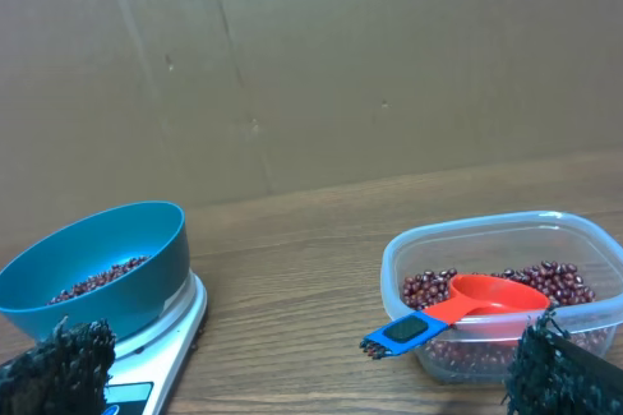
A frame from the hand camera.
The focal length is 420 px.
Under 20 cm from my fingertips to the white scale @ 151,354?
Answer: nope
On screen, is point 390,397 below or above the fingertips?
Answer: below
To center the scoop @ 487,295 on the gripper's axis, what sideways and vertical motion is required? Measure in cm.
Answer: right: 11.5 cm / down: 10.9 cm
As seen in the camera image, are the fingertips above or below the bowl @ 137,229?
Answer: below
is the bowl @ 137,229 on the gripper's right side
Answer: nope
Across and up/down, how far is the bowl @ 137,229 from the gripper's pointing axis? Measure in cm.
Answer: left: 19.6 cm / down: 14.8 cm
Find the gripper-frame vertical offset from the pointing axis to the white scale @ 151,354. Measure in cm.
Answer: down: 19.6 cm
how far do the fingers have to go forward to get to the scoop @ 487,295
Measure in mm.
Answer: 157 mm
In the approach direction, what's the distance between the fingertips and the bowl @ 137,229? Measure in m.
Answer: 0.316 m
